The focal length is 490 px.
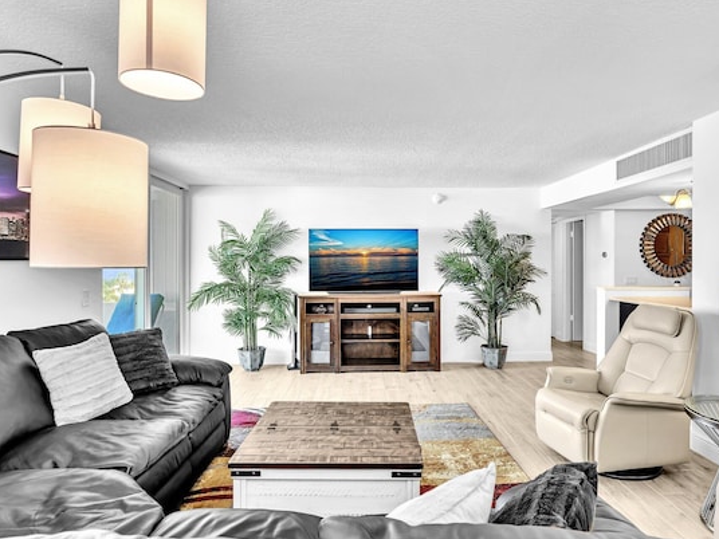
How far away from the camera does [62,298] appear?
12.3 feet

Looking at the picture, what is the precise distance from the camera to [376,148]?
4398 millimetres

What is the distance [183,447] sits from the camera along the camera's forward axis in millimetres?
2717

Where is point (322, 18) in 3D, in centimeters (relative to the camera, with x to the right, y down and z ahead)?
(-15, -105, 207)

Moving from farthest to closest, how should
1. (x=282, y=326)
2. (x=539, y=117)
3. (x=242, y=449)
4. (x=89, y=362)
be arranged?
(x=282, y=326), (x=539, y=117), (x=89, y=362), (x=242, y=449)

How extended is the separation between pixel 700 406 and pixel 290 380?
416cm

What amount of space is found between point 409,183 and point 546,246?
212cm

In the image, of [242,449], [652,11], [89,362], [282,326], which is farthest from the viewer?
[282,326]

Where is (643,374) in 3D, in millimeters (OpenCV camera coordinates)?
(1976, 734, 3382)

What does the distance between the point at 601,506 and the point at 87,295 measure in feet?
12.9

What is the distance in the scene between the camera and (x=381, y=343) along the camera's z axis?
626 centimetres

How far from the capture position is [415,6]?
196 cm

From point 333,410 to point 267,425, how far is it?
1.49 ft

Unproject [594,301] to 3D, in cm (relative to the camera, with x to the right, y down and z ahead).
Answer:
(360, 48, 746)

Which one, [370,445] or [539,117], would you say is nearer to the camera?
[370,445]

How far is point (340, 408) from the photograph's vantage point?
3.12 meters

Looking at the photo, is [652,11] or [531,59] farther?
[531,59]

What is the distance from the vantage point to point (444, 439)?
145 inches

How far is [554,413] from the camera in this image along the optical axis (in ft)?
10.9

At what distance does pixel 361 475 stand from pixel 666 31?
2.39 m

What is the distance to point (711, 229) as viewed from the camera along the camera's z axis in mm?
3321

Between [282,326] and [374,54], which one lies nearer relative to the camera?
[374,54]

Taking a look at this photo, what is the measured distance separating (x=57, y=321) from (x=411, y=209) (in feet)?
14.1
